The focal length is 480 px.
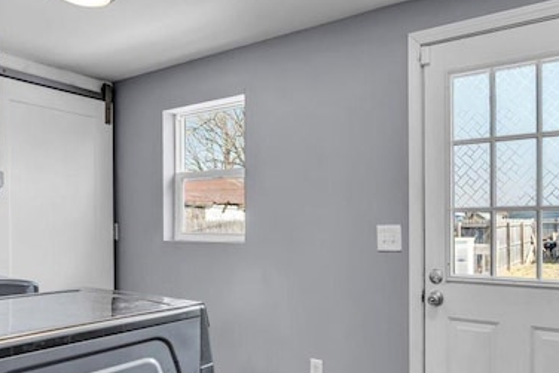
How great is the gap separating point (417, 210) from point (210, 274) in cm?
144

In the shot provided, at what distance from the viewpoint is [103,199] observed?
3.61 m

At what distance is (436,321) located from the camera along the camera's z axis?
2041 mm

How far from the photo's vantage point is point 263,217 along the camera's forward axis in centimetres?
274

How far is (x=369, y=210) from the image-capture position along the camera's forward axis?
7.56 feet

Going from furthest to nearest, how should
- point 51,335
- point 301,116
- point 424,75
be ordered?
point 301,116 > point 424,75 > point 51,335

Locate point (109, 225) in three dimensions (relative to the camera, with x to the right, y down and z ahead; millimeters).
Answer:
(-1187, 288, 3628)

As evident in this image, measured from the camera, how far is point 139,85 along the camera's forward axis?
11.7 feet

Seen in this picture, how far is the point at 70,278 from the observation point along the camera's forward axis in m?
3.41

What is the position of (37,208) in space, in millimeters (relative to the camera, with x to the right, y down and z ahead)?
(-1505, 156, 3312)

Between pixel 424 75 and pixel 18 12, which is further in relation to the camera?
pixel 18 12

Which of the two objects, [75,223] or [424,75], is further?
[75,223]

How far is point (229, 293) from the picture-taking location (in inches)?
114

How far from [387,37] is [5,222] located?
2.48 metres

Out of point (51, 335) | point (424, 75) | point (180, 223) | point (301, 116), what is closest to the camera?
point (51, 335)

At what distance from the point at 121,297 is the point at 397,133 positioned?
1496 millimetres

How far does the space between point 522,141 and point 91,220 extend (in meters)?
2.86

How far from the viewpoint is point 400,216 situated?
2192 mm

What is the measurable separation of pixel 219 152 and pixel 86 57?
0.96 m

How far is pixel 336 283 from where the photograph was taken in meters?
2.40

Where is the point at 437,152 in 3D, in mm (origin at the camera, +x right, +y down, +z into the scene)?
(711, -154, 2083)

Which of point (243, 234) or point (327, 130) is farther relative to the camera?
point (243, 234)

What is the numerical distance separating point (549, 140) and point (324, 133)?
3.57 ft
